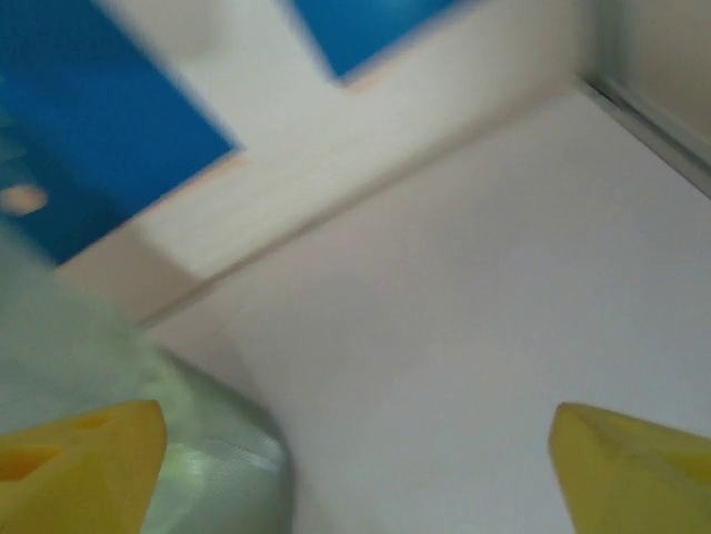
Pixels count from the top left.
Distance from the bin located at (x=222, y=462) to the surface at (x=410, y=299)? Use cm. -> 21.5
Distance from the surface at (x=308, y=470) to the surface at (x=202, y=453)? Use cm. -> 12.6
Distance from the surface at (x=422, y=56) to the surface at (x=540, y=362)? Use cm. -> 32.1
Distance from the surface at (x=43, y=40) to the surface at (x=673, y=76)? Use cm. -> 56.7
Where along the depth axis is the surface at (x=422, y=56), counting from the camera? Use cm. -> 44.9
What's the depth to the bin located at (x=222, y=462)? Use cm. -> 30.7
